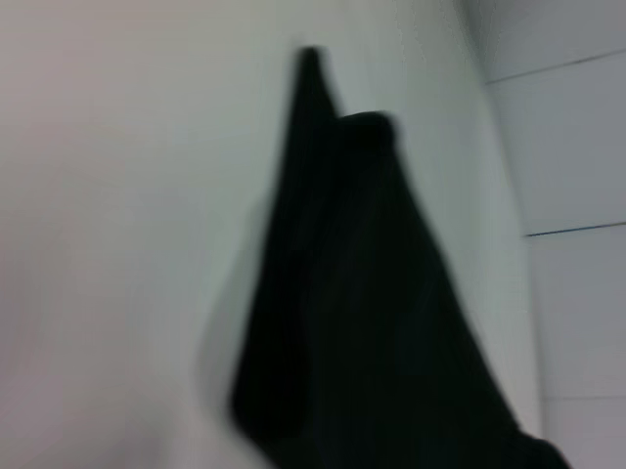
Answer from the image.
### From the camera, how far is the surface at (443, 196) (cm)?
About 61.2 cm.

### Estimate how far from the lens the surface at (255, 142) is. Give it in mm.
About 263 mm.

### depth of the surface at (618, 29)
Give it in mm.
About 895 mm.

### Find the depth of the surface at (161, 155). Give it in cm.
About 20.2 cm.

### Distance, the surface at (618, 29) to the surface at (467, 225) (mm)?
About 444 mm.

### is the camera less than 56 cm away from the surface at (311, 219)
Yes.

